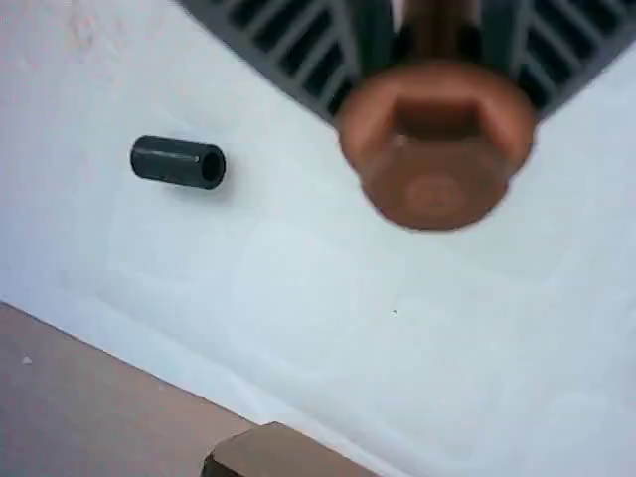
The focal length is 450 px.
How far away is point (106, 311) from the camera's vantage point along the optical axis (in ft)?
0.928

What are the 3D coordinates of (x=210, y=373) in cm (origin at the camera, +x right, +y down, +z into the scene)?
(-6.5, 9.4, 30.3)

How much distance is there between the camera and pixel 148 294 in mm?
292

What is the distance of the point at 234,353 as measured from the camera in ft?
0.998

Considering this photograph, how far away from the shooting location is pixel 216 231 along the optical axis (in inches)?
11.88

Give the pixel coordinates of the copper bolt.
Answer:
(434,149)

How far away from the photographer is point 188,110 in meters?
0.298

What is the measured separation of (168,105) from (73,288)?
0.129m

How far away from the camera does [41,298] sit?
27.0cm

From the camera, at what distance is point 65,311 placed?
275mm

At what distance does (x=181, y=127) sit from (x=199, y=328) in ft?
0.437

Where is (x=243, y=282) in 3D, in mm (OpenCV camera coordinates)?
(-42, 34, 303)

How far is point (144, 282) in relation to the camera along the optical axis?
0.955ft
